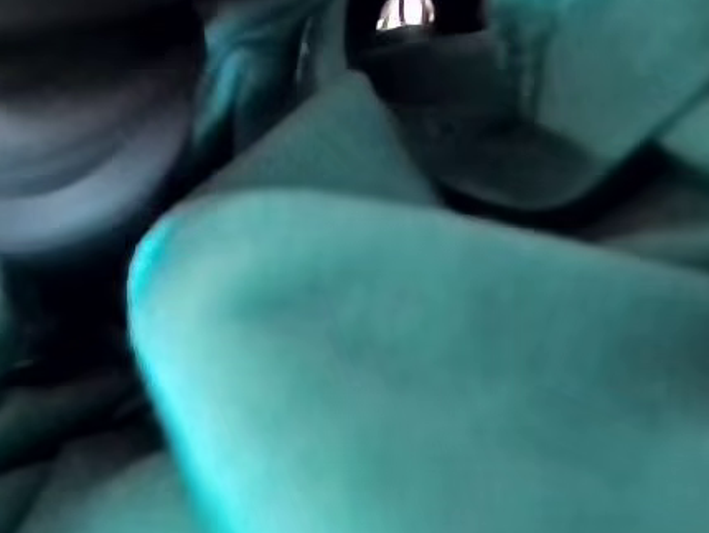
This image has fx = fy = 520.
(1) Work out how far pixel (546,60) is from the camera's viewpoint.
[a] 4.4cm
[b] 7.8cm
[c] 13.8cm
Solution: b
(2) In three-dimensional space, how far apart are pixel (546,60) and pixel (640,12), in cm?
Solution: 1.2cm.
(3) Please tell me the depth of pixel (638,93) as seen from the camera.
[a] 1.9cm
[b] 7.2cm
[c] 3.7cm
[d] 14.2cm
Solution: b
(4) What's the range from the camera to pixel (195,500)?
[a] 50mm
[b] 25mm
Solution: a
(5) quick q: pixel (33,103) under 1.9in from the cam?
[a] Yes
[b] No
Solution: b
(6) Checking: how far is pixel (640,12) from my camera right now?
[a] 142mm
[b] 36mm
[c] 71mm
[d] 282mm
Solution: c
